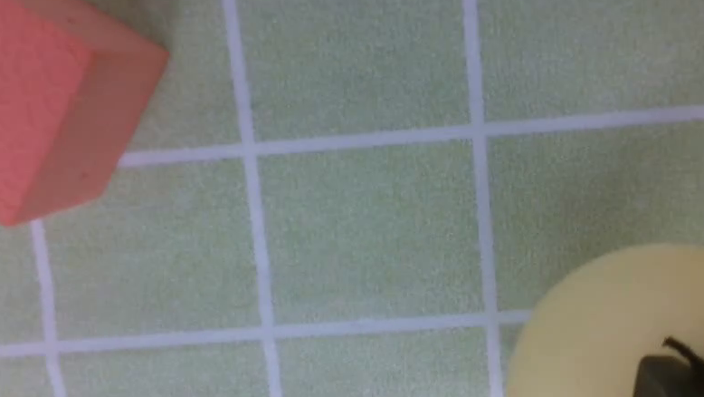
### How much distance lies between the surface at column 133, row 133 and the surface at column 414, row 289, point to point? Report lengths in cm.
about 6.4 centimetres

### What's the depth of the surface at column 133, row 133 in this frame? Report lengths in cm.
about 16.5 centimetres

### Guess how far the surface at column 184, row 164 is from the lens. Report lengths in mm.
about 166 millimetres

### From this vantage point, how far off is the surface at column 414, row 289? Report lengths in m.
about 0.165 metres

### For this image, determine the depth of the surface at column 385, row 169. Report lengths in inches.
about 6.4 inches

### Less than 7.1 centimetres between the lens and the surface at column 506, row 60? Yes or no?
no

